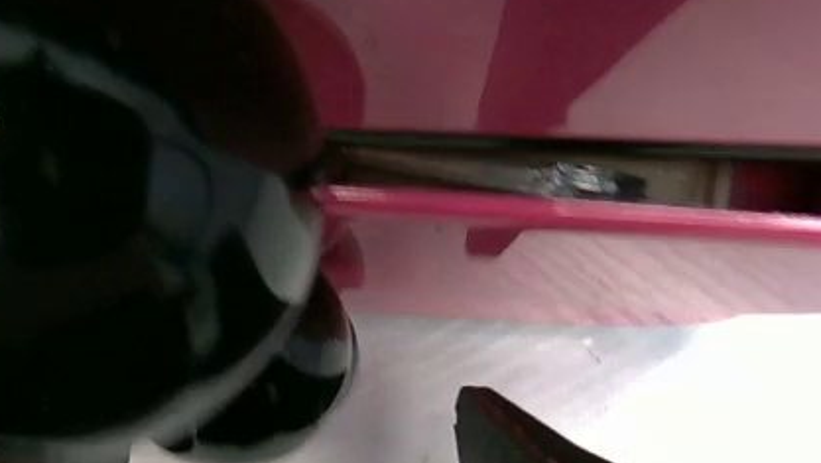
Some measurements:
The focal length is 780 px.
the glossy black knob at (16, 105) camera range	0.06 m
sideways move to the glossy black knob at (16, 105)	0.02 m left
